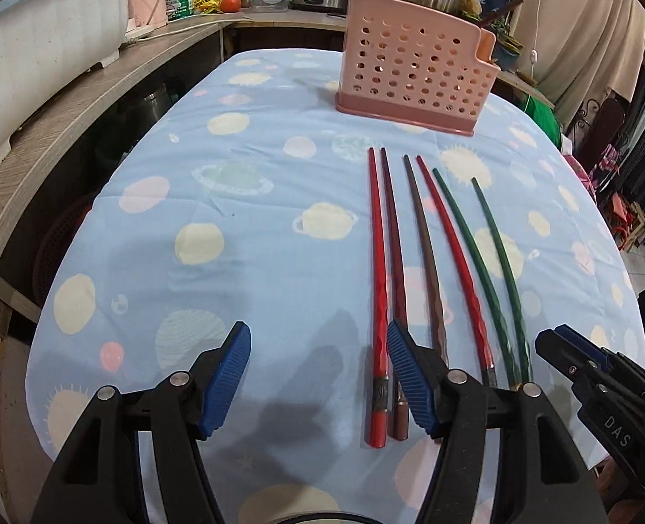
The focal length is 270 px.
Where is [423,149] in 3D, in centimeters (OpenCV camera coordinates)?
(10.5, -11.5, 25.1)

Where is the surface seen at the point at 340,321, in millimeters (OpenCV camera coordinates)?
(10, 34, 152)

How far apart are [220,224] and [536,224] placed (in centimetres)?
29.8

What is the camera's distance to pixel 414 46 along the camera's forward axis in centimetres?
19.8

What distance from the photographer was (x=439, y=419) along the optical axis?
0.063 meters

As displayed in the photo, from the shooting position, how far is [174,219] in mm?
177

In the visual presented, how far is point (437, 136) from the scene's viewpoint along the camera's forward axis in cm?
26.9

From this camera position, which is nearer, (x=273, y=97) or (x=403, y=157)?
(x=403, y=157)

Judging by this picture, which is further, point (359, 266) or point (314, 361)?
point (359, 266)

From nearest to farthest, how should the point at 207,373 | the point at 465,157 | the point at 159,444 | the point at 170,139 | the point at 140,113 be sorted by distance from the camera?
the point at 159,444, the point at 207,373, the point at 170,139, the point at 465,157, the point at 140,113

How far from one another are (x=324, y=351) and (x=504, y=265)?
0.514 ft

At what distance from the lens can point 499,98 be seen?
44.2cm

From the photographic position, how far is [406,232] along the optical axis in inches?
7.51

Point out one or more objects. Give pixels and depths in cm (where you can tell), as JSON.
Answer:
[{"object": "planet-print blue cloth", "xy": [228, 231], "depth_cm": 17.6}, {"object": "pink perforated utensil holder", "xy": [414, 61], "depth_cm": 21.3}, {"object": "wooden shelf", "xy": [51, 112]}]

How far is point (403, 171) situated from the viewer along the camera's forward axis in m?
0.228

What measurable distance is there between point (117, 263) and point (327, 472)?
0.612 feet

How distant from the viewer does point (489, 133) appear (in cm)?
30.4
